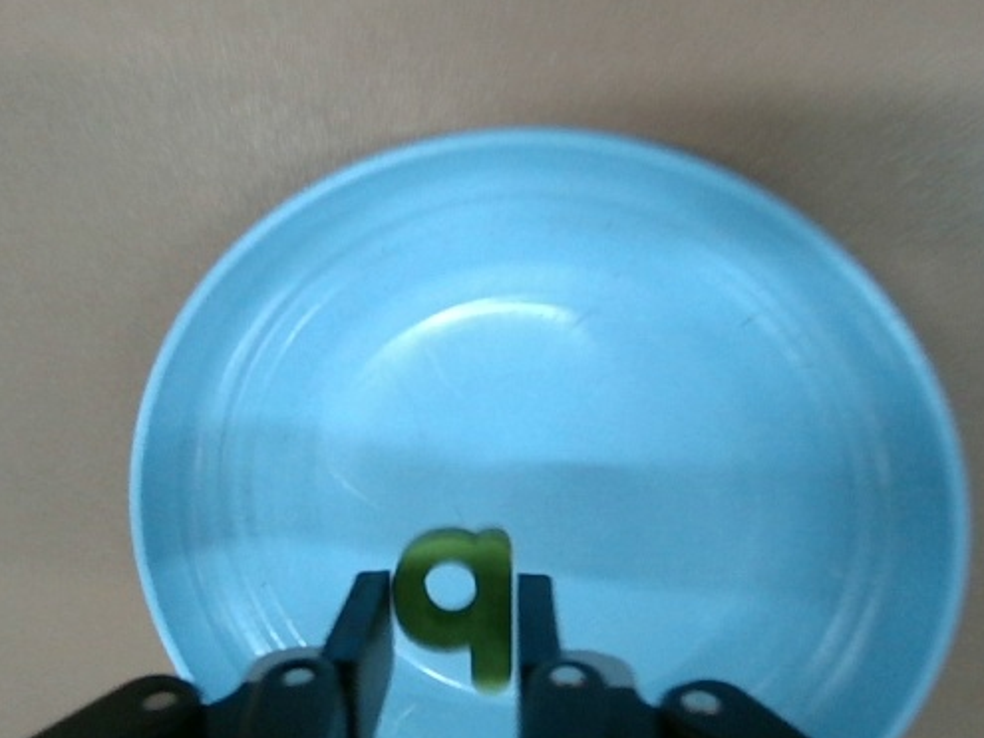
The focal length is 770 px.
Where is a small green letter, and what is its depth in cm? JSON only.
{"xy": [478, 625], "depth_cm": 15.4}
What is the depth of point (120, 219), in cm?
20.2
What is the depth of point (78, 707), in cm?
24.4
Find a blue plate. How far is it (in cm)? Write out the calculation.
Pixel: (569, 341)
Opposite edges: (148, 387), (962, 476)
Size in pixels = √((962 − 148)² + (476 − 387)²) = 819 px
Physical size ≈ 18.8 cm
Distance from the camera = focal length × physical size ÷ size in pixels = 770 × 18.8 ÷ 819 = 17.7 cm
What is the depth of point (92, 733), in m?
0.103
